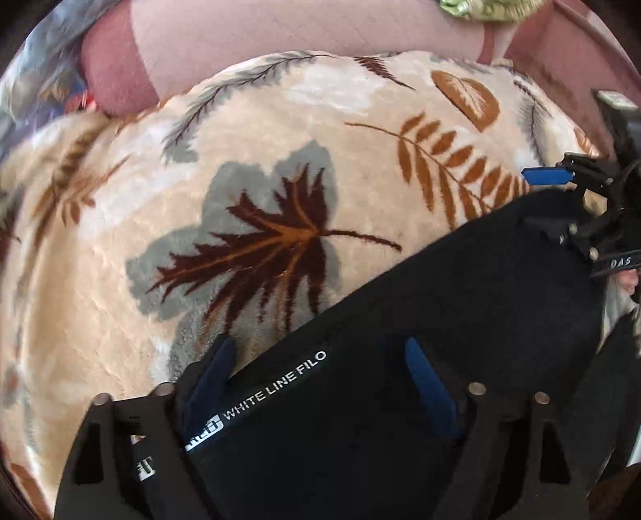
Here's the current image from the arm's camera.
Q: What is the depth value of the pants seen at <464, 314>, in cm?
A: 11.4 cm
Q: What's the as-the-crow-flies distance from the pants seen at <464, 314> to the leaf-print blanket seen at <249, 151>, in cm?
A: 16.9 cm
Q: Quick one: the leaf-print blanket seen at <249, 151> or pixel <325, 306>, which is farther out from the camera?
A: The leaf-print blanket seen at <249, 151>
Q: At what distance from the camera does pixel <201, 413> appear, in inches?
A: 2.7 in
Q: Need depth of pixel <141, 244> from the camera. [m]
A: 0.128 m
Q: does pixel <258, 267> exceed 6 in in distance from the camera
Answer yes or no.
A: No
